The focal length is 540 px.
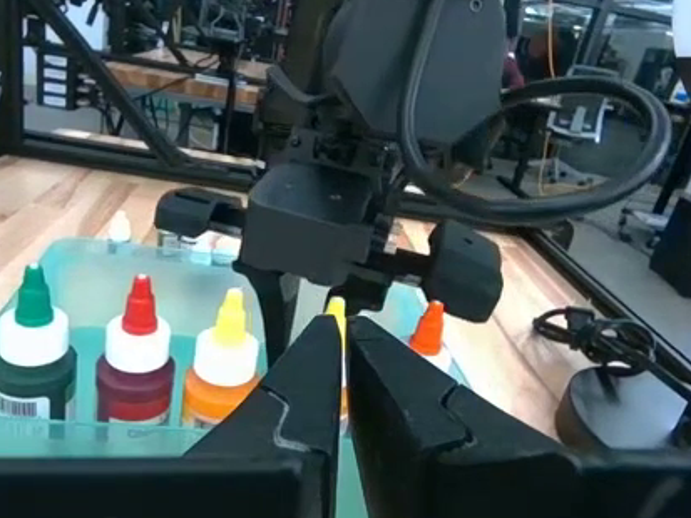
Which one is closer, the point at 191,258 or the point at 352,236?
the point at 352,236

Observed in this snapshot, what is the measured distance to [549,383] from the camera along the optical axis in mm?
454

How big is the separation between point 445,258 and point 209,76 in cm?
173.5

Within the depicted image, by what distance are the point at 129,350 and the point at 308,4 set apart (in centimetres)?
18.1

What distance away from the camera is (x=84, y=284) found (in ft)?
1.197

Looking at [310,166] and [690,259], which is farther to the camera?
[690,259]

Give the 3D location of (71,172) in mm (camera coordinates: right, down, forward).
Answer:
(-371, -116, 704)

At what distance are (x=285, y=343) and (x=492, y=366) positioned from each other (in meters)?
0.226

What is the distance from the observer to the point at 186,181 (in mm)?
752

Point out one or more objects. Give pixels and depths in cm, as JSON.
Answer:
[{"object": "tall bottles", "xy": [129, 365], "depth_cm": 22.3}]

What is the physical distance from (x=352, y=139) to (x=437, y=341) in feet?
0.342

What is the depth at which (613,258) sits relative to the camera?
3646 millimetres

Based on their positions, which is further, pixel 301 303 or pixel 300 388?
pixel 301 303

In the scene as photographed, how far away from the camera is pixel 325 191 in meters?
0.241

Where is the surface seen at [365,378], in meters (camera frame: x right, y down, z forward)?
(0.003, 0.019, 0.088)

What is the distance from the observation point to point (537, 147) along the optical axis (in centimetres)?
496.2

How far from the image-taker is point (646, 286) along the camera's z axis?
127.56 inches

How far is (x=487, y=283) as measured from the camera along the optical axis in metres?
0.265
